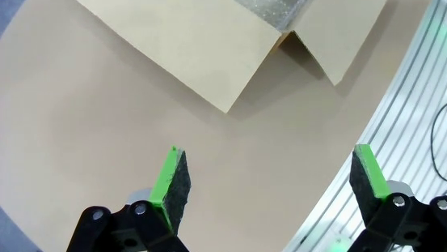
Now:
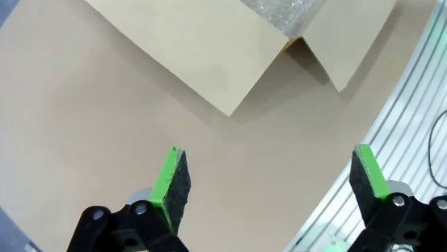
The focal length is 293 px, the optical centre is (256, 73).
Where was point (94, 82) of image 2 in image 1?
[94, 85]
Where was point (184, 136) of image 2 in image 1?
[184, 137]
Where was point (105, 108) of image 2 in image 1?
[105, 110]
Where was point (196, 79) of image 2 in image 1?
[192, 77]
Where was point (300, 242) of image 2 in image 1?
[304, 241]
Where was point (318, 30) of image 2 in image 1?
[310, 24]
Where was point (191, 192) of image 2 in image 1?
[191, 192]
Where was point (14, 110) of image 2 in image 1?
[17, 115]
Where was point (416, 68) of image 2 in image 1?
[415, 62]
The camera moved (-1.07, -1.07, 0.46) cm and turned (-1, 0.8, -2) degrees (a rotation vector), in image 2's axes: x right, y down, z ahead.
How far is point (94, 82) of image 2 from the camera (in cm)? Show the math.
In image 1: (94, 85)
Lens distortion: too large to triangulate
Depth by eye: about 38.1 cm
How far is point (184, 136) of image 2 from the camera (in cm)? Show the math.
In image 1: (184, 137)
Lens distortion: small
With the camera's turn undone = (184, 137) rotated by (1, -0.8, 2) degrees = (178, 129)
Shift in y = 129 - 136 = -7 px, too small to triangulate
Depth by eye: about 39.0 cm
